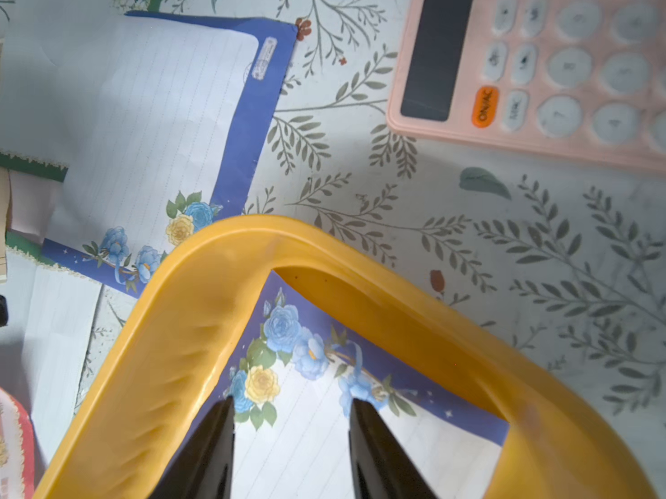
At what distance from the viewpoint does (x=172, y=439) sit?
0.154 meters

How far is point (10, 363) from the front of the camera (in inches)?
7.14

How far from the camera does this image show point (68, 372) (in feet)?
0.578

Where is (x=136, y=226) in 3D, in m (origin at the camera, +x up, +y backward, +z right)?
(0.014, -0.180, -0.126)

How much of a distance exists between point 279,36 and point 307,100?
0.138 feet

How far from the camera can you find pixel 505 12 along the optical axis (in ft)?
0.463

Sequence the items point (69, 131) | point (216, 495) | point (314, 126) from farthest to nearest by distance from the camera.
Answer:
point (69, 131) > point (314, 126) > point (216, 495)

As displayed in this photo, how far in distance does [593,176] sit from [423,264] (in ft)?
0.257

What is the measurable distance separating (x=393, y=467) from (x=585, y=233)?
0.131 meters

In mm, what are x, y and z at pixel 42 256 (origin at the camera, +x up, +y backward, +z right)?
(-4, -184, -198)

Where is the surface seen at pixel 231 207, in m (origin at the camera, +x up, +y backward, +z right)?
(0.023, -0.171, -0.060)

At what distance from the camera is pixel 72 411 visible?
17.6cm

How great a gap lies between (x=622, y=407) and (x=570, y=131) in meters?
0.107

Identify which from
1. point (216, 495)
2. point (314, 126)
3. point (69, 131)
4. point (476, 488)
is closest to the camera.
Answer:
point (216, 495)

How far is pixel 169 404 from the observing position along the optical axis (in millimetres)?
147

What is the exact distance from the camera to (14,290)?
0.186 meters

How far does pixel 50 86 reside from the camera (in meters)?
0.199

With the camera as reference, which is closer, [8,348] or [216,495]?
[216,495]

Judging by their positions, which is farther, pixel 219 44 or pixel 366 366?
pixel 219 44

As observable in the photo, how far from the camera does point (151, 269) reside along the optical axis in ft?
0.577

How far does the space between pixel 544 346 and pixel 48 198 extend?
0.301 metres

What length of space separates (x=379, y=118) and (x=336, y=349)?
11.2 cm
